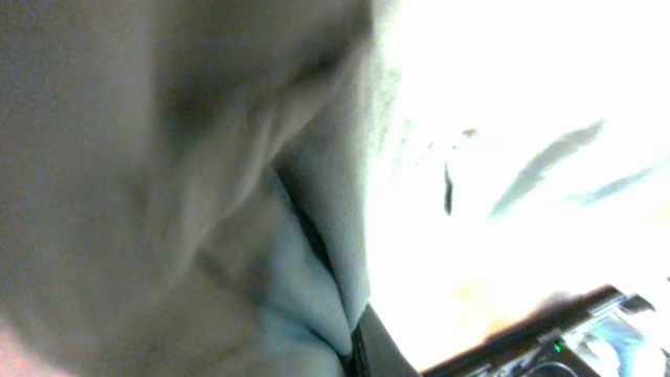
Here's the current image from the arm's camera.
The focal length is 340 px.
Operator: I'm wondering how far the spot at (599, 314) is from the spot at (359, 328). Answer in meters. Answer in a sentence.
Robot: The straight-line distance between the spot at (359, 328) and the spot at (599, 314) is 0.562 meters.
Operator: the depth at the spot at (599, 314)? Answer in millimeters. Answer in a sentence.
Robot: The range from the camera to the spot at (599, 314) is 473 millimeters.
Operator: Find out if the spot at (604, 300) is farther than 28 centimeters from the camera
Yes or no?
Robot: Yes.
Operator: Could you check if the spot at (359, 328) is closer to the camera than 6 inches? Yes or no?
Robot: Yes.
